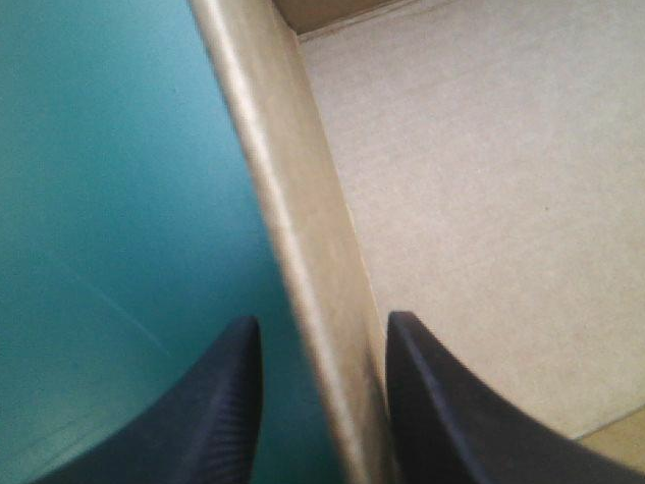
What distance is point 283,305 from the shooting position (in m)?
0.266

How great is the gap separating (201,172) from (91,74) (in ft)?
0.255

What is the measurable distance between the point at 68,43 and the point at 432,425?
0.273 m

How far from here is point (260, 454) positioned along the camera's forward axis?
0.263m

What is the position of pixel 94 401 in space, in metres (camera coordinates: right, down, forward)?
(-0.115, 0.080, 0.259)

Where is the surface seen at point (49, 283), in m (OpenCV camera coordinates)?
(-0.140, 0.021, 0.260)

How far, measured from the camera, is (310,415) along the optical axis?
0.266 meters

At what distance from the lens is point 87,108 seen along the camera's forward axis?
0.867 feet

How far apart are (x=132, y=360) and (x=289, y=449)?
3.63 inches

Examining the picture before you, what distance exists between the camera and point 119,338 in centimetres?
26.1

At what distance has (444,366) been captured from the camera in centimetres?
9.1

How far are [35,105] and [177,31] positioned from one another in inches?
3.31

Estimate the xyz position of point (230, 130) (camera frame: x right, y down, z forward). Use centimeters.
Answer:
(-5.0, -6.0, 27.0)

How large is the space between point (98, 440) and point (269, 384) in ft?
0.291

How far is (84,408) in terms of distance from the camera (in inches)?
10.19

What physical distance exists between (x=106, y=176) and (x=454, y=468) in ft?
0.802

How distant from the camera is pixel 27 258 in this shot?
0.852ft

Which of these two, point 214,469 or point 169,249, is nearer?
point 214,469

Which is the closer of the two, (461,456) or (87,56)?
(461,456)

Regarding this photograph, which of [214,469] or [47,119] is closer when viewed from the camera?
[214,469]

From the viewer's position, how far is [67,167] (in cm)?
26.3
